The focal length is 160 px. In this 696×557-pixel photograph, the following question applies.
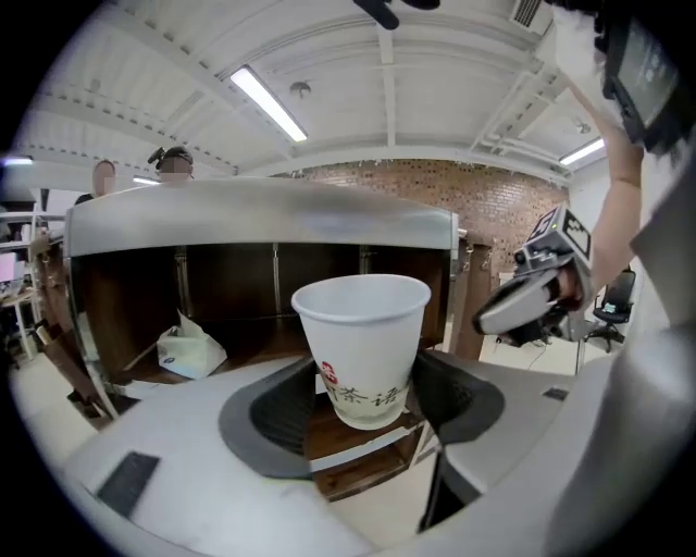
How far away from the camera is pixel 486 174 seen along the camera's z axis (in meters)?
1.79

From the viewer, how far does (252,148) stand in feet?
6.61

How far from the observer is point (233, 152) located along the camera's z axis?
2.00 m

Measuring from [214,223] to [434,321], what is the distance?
0.44 m

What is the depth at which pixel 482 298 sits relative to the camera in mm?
423

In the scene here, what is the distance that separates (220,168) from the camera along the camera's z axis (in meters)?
2.17

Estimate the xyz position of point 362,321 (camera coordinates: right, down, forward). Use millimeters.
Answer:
(4, 19, 69)

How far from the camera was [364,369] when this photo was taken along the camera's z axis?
0.258ft

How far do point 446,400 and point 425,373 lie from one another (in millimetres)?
22

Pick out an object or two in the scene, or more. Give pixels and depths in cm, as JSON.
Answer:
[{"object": "paper cup", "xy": [361, 344], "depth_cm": 7.3}]

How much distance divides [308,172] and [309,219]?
2.63 m

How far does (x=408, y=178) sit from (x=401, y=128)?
2.402 feet

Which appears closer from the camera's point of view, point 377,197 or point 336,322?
point 336,322

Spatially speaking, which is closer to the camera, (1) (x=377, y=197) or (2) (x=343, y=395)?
(2) (x=343, y=395)

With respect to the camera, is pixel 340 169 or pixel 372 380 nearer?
pixel 372 380

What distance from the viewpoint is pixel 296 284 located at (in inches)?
23.02

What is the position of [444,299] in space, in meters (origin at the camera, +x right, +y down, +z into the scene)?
(0.195, 0.051, 0.330)

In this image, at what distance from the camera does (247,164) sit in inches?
94.19
